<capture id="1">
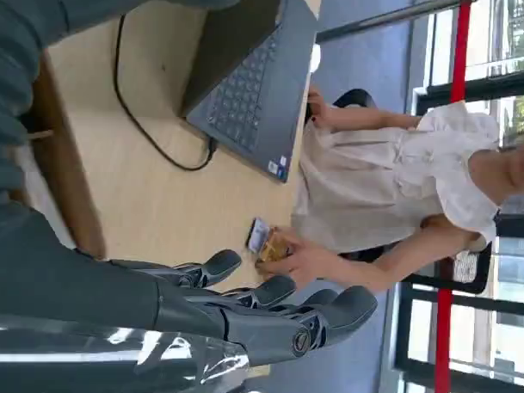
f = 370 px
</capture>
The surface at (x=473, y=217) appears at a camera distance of 78.2 cm.
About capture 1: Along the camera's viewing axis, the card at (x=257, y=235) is 62.9 cm out.
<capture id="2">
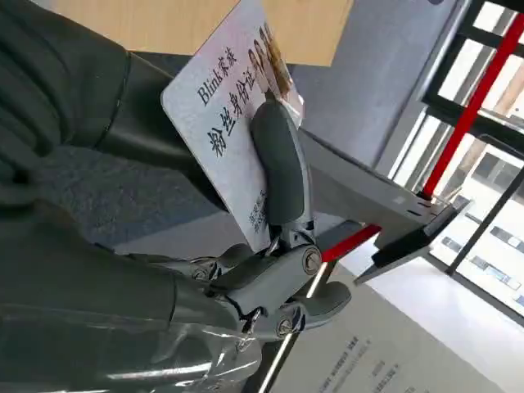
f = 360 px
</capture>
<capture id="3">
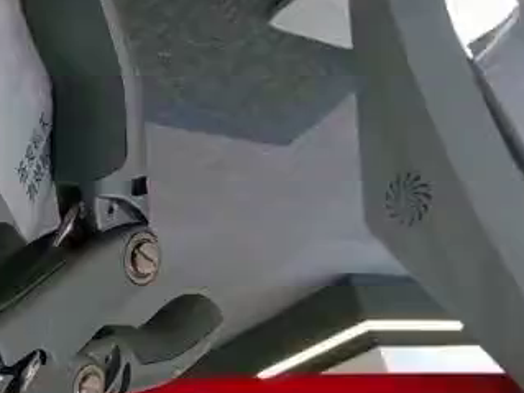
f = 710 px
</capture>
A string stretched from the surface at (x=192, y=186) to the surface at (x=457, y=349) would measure 182.8 cm.
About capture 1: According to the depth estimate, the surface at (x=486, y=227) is 79.1 cm from the camera.
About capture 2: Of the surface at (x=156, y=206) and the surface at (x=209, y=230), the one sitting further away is the surface at (x=209, y=230).
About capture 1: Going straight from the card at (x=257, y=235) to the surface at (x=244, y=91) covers 23.6 cm.
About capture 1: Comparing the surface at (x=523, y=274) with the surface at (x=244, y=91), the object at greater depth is the surface at (x=523, y=274).
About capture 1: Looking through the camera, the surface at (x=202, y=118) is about 52.2 cm away.
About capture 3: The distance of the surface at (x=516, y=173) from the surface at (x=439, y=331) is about 226.7 cm.
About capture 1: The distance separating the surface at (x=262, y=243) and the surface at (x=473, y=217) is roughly 47.9 cm.
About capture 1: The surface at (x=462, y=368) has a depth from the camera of 297.6 cm.
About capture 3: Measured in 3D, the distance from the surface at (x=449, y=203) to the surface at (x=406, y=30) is 33.7 cm.
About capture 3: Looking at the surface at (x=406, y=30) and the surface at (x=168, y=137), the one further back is the surface at (x=168, y=137).
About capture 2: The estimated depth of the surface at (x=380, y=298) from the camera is 296.5 cm.
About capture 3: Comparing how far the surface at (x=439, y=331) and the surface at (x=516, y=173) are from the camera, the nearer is the surface at (x=516, y=173).
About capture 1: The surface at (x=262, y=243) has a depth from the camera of 64.1 cm.
